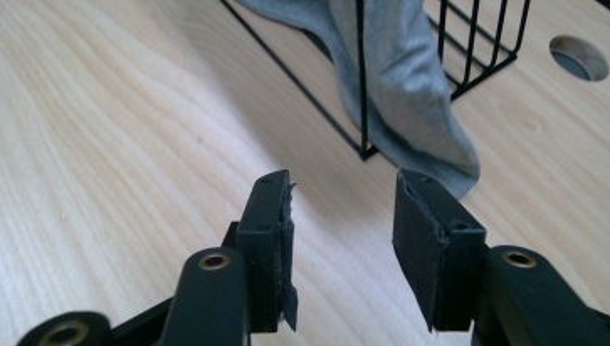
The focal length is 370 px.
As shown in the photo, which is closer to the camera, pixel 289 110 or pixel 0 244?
pixel 0 244

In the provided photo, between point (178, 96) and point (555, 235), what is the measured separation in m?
0.232

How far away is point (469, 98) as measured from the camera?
0.809 ft

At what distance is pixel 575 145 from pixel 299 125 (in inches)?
7.32

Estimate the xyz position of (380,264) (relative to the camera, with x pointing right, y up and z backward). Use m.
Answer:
(0.038, -0.046, -0.183)

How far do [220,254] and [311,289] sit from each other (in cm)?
11.1

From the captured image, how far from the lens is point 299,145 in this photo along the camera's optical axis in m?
0.210

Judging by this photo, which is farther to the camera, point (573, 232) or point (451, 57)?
point (451, 57)

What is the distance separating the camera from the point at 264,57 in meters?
0.238

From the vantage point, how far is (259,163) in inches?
7.90

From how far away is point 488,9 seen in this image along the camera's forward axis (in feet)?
0.978

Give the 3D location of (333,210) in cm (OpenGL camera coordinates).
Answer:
(1.5, -2.0, -19.3)

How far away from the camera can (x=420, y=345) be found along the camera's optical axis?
16.7 cm

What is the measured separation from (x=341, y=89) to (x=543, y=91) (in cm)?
15.4

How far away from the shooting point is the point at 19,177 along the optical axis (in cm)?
17.9

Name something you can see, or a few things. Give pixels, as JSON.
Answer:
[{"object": "rack", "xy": [362, 74]}]

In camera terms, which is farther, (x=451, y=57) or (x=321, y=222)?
(x=451, y=57)

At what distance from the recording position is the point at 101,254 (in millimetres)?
167
